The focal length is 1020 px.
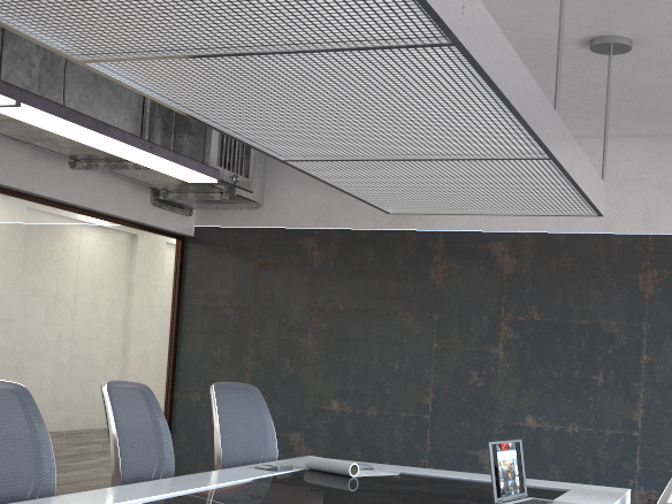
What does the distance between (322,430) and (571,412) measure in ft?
7.44

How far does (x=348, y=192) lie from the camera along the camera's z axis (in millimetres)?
5877

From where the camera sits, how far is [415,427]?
29.3ft

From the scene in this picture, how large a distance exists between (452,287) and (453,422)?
1192 millimetres

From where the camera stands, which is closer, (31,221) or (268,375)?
(31,221)

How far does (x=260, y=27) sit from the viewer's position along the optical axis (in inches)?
123

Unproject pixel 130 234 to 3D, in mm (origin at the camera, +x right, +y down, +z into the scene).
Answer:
(-1828, -153, 9217)

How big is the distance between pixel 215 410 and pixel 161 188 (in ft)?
11.1

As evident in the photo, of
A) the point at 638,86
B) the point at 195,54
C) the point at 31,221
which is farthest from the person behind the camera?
the point at 31,221

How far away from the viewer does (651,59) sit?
6.46m

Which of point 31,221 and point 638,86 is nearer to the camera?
point 638,86

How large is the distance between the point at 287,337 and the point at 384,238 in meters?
1.31

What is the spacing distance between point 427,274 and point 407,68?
5.71 m

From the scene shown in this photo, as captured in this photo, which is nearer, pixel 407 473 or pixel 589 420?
pixel 407 473

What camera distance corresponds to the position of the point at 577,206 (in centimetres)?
591

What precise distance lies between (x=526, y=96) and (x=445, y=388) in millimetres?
5258

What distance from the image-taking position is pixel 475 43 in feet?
10.5

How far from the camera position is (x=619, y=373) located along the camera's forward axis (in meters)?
8.33

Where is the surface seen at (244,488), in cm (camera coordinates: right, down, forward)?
(-40, 104, 443)

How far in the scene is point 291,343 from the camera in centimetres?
947

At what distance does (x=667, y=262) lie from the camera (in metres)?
8.30

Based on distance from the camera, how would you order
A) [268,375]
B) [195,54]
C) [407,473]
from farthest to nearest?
[268,375] → [407,473] → [195,54]

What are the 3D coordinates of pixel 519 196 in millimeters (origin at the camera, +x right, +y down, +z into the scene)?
(1027, -310, 5705)
